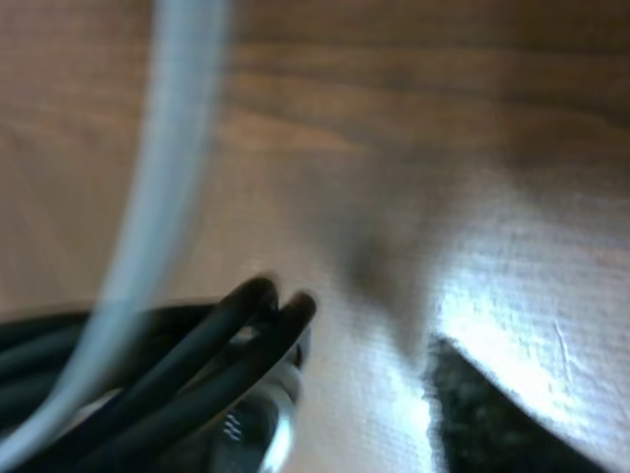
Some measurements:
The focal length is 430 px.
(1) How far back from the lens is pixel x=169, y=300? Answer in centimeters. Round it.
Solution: 24 cm
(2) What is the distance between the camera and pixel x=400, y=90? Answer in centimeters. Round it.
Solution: 15 cm
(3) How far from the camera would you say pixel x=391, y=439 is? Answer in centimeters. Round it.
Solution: 18 cm
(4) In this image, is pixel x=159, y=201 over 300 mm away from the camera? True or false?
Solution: false
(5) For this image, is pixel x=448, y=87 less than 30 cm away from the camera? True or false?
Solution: true
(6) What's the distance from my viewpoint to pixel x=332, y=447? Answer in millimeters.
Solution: 201 mm
